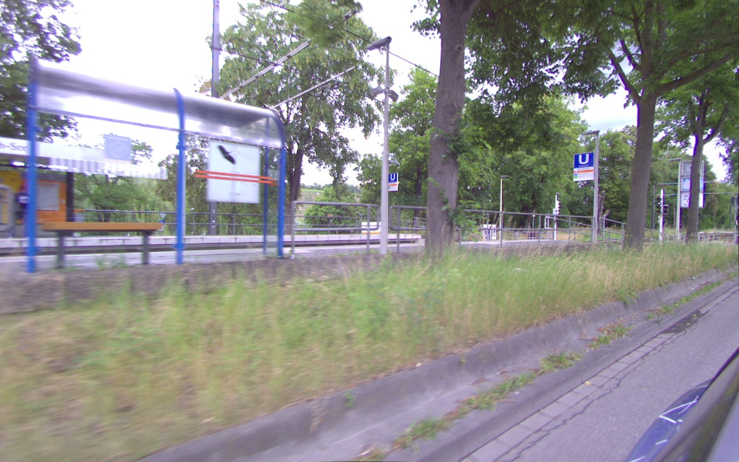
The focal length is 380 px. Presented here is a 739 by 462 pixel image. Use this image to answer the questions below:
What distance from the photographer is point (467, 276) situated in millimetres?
5015

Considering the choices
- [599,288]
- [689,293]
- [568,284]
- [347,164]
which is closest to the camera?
[568,284]

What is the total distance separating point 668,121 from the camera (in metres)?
19.8

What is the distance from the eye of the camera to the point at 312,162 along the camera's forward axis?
1001 inches

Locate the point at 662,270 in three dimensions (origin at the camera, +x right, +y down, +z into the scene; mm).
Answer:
(5952, 853, 7641)

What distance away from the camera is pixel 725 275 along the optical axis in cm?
1120

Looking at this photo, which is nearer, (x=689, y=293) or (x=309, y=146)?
(x=689, y=293)

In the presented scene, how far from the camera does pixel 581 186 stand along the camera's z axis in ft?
159

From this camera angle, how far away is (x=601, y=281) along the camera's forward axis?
5818 mm

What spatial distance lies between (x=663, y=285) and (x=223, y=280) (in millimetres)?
8220

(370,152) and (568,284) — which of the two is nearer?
(568,284)

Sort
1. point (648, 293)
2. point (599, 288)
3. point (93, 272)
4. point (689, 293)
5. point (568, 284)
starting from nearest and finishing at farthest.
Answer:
1. point (93, 272)
2. point (568, 284)
3. point (599, 288)
4. point (648, 293)
5. point (689, 293)

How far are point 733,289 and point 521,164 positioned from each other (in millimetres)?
30117

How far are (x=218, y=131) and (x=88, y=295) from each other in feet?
8.30

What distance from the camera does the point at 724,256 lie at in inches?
490

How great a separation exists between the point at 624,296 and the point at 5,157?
1647cm

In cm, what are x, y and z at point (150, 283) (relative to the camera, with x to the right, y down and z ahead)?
(-255, 65, 455)

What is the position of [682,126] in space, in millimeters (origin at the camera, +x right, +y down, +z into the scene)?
(13632, -4146, 16386)

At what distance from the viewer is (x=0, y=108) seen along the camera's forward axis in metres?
13.1

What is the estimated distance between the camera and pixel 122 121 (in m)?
4.67

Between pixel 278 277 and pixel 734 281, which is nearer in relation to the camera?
pixel 278 277

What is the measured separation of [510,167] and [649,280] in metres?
39.0

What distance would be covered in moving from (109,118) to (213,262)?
209 centimetres
